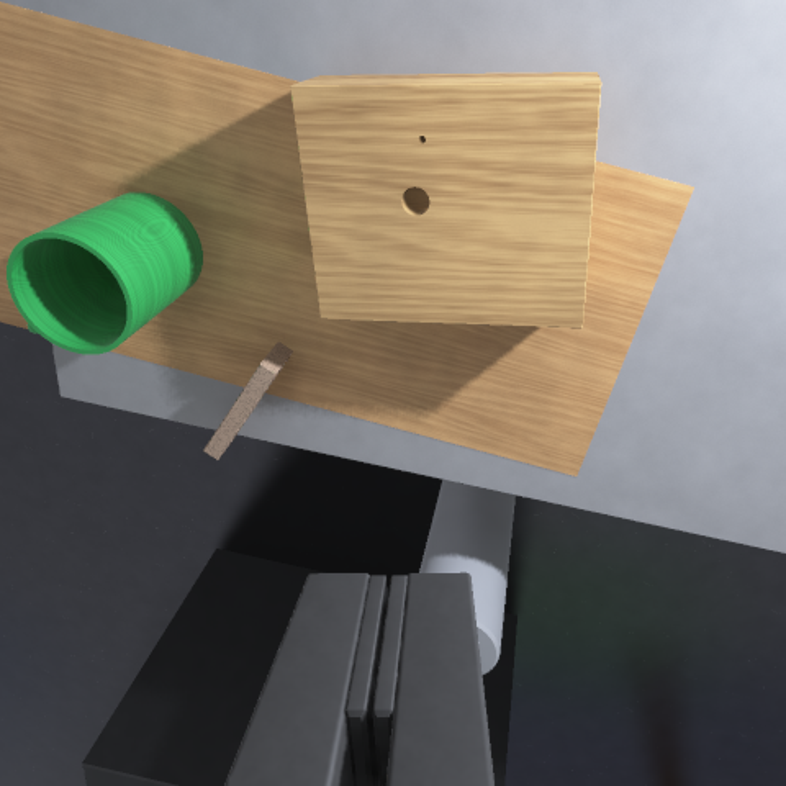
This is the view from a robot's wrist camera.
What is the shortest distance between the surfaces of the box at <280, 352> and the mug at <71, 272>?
71 mm
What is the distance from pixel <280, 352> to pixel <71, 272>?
146 mm
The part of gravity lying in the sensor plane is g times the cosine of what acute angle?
57°
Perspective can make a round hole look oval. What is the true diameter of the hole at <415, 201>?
16 mm
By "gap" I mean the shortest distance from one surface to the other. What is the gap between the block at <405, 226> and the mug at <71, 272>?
100 mm
